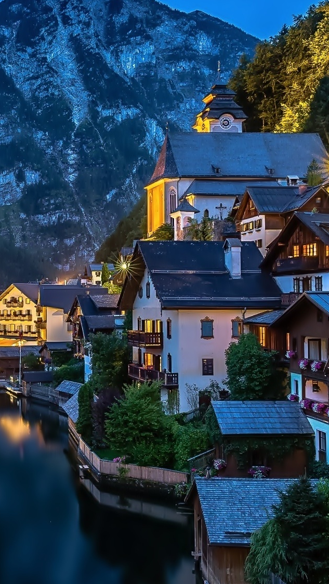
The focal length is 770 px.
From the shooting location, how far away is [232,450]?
34735 millimetres

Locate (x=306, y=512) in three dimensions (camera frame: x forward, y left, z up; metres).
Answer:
(23.54, -4.36, -6.75)

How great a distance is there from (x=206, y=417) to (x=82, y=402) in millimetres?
11992

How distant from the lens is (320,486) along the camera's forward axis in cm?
2527

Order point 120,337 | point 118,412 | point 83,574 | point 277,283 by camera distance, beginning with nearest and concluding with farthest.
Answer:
point 83,574
point 118,412
point 277,283
point 120,337

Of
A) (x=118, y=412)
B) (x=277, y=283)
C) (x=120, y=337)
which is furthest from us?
(x=120, y=337)

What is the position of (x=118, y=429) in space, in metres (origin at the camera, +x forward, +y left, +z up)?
(40.38, 2.43, -7.24)

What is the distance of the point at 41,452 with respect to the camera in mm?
54160

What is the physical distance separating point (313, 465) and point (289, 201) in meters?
23.8

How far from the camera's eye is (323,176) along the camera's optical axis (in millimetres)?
74973

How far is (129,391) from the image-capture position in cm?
4209

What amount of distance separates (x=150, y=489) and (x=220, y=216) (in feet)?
146

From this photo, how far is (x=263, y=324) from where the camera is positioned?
42807 mm

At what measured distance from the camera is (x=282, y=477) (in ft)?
113

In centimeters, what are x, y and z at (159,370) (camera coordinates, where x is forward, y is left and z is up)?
(4764, 32, -488)

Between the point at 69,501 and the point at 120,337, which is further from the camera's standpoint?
the point at 120,337

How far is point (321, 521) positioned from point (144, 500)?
16.0 m

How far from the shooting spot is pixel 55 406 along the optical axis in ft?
248

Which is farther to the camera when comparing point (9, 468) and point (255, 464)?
point (9, 468)

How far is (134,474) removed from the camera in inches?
1562

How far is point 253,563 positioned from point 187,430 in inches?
646

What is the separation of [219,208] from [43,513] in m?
46.2
